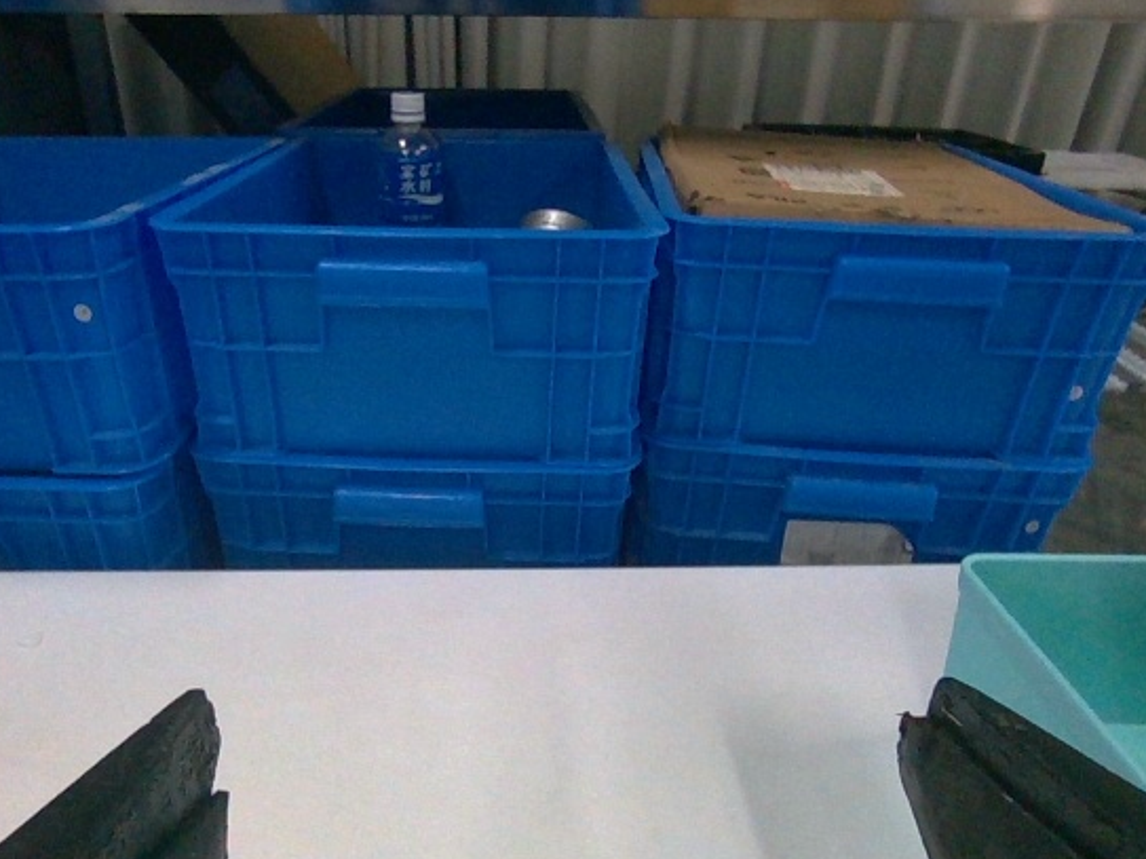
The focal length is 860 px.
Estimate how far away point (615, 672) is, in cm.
48.8
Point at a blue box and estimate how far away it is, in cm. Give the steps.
Location: (475, 338)
Edges: (181, 293), (645, 300)
Size in the image = √((645 − 181)² + (300 − 293)²) = 464 px
Actual size ≈ 29.1 cm
Depth = focal length × actual size / size in the image = 860 × 29.1 / 464 = 53.9 cm
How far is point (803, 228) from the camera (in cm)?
53.6
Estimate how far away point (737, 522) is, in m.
0.650
